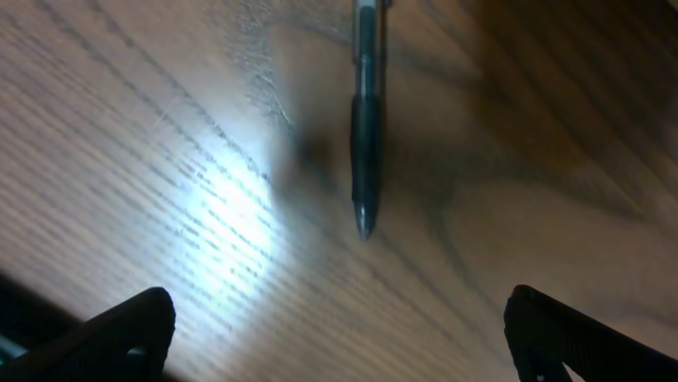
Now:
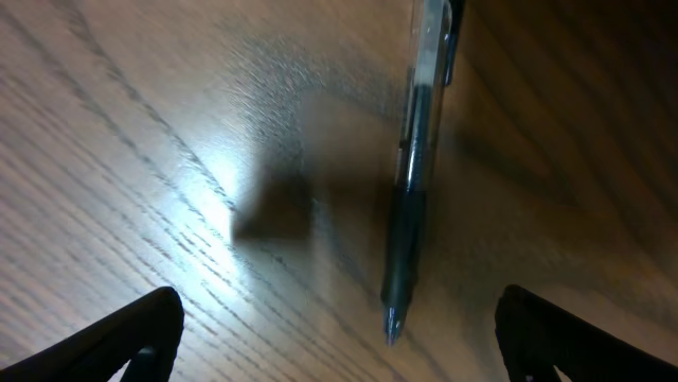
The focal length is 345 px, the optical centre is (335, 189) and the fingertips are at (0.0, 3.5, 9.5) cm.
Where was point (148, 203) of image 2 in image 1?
[151, 136]
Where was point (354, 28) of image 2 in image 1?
out of view
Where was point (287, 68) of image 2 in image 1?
[254, 6]
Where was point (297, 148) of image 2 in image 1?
[270, 76]
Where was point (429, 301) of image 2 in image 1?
[395, 201]
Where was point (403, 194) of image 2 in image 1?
[359, 106]
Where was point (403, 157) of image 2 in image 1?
[356, 72]
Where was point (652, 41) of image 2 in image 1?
out of view
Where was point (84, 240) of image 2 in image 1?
[101, 175]
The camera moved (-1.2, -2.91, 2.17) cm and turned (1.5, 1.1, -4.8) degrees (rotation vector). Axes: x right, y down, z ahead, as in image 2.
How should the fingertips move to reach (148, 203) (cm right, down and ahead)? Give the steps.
In image 1: (151, 136)
Lens distortion: small
Without the rotation = (151, 136) rotated by (-1.5, -1.1, 4.8) degrees = (148, 129)
Shift in y = 129 - 203 = -74 px
Pixels from centre = 129 - 189 = -60 px
Depth = (focal length * move down - pixels from centre * move ahead) / shift = (345 * (-2.91) - (-60) * 2.17) / (-74) = (-1003.95 - (-130.2)) / (-74) = -873.75 / (-74) = 11.8 cm
Right of the camera = (x - centre x) * depth / focal length = (148 - 335) * 11.8 / 345 = -6.4 cm
Down from the camera = (y - centre y) * depth / focal length = (203 - 189) * 11.8 / 345 = 0.5 cm
Offset = (right, down, depth) - fingertips = (-6.4, 0.5, 11.8) - (0.0, 3.5, 9.5) = (-6.4, -3.0, 2.3) cm
Between the fingers? no
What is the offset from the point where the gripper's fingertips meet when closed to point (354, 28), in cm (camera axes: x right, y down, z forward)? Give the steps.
In image 1: out of view, so can't triangulate
Estimated depth ≈ 10.3 cm
Right of the camera = (x - centre x) * depth / focal length = (354 - 335) * 10.3 / 345 = 0.6 cm
Down from the camera = (y - centre y) * depth / focal length = (28 - 189) * 10.3 / 345 = -4.8 cm
Offset = (right, down, depth) - fingertips = (0.6, -4.8, 10.3) - (0.0, 3.5, 9.5) = (0.6, -8.3, 0.8) cm
Between the fingers? no
